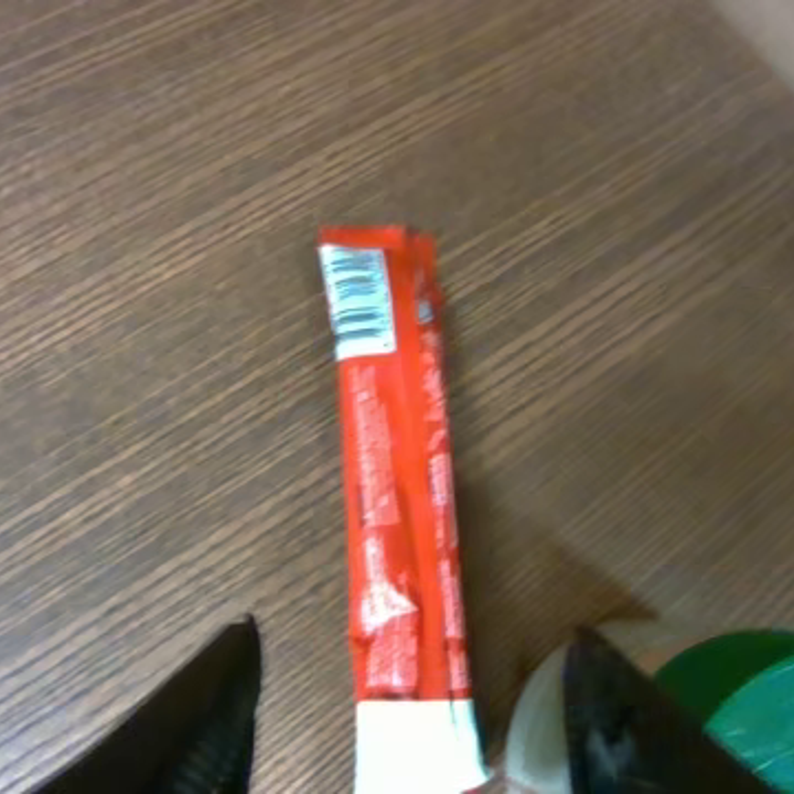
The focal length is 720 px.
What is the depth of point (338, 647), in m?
0.177
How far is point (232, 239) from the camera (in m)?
0.202
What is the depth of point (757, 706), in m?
0.104
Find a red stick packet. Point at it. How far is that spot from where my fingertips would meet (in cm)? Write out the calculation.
Where the fingertips would meet: at (411, 657), depth ≈ 9.5 cm
Red stick packet: at (415, 728), depth ≈ 16.6 cm
Forward = object depth − fingertip depth = 16.6 − 9.5 = 7.1 cm
Right of the fingertips ≈ 0.1 cm
Down from the fingertips ≈ 4.3 cm
Straight-line distance = √(forward² + right² + down²) = √(7.1² + 0.1² + 4.3²) = 8.3 cm
